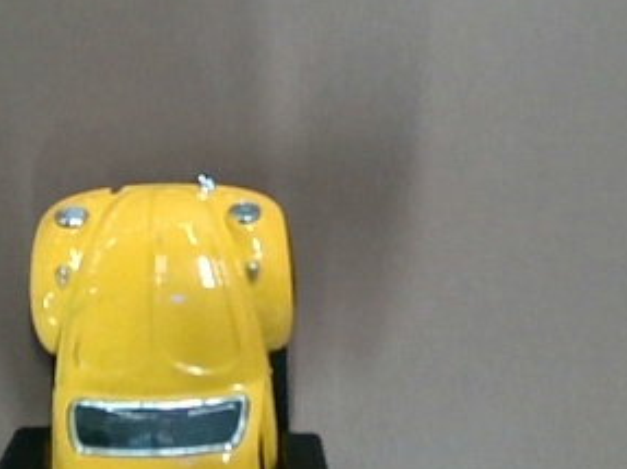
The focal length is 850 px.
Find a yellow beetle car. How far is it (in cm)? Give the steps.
Location: (162, 278)
Edge pixels: (53, 434), (278, 434)
Apparent size = 278 - 53 = 225 px
Actual size ≈ 3.8 cm
Distance from the camera = focal length × actual size / apparent size = 850 × 3.8 / 225 = 14.4 cm
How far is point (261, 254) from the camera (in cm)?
14.8
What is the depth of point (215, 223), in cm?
14.7
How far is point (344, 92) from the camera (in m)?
0.165
